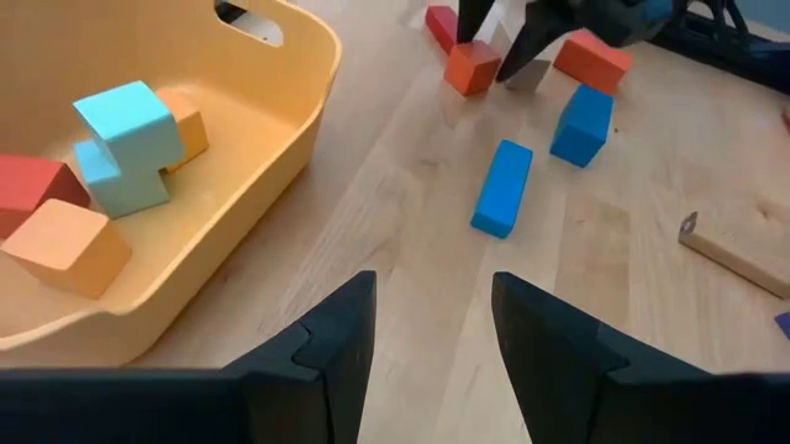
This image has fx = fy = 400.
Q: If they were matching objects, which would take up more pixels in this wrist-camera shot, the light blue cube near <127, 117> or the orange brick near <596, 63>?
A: the light blue cube
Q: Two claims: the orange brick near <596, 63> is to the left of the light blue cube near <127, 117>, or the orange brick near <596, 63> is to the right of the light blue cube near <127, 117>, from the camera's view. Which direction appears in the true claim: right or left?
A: right
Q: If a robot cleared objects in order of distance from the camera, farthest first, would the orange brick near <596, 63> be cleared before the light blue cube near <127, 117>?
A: yes
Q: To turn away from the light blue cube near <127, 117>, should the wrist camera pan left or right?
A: right
